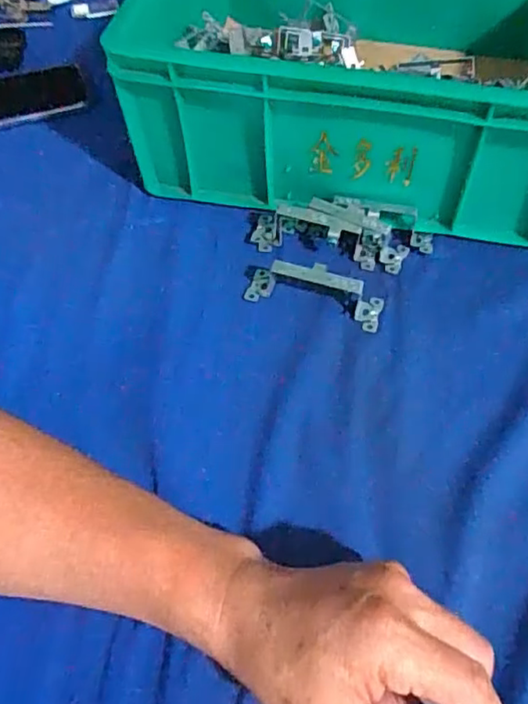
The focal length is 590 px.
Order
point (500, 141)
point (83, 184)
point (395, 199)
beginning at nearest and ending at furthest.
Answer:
point (500, 141), point (395, 199), point (83, 184)

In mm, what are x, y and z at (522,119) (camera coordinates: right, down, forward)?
(179, -162, 381)

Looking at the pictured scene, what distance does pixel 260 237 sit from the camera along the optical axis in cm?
49.2

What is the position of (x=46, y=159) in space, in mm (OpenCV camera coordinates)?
(-195, -178, 544)

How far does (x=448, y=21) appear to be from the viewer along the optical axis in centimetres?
61.4

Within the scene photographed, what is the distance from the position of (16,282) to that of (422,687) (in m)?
0.405

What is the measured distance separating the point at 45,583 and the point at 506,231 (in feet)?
1.339

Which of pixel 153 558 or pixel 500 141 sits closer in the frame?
pixel 153 558

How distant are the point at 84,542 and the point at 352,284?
0.787 feet

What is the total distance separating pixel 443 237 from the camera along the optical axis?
488 millimetres

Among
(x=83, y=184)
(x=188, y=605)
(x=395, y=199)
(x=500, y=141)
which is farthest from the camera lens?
(x=83, y=184)

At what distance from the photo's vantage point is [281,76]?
1.271ft

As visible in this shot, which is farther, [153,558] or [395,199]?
[395,199]

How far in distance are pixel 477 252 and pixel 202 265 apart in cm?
23.0

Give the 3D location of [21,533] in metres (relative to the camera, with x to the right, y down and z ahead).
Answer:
(-0.119, 0.088, 0.322)

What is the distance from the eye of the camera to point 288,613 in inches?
11.31

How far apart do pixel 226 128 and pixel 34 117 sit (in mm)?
219

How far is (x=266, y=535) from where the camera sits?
1.225 feet

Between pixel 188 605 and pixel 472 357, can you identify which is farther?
pixel 472 357

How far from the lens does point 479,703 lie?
0.854 ft

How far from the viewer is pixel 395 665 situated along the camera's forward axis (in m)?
0.261

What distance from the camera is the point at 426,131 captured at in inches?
16.21

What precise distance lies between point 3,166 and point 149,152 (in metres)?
0.153
